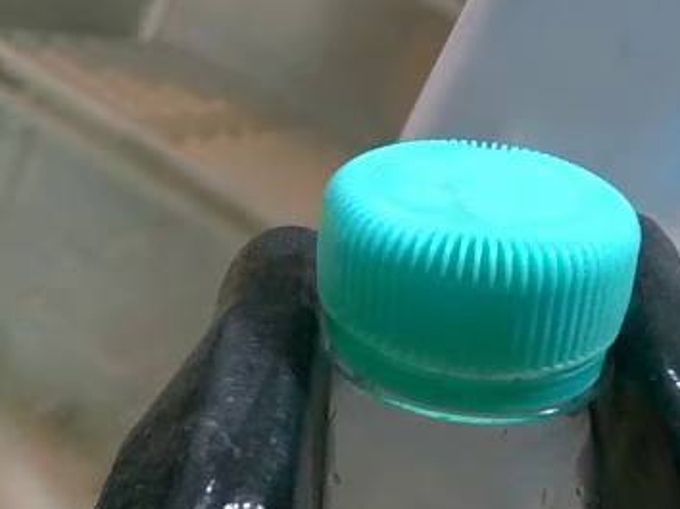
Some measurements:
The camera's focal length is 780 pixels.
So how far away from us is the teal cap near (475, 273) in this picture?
63 mm.
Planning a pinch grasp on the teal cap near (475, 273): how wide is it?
Just about 29 mm.
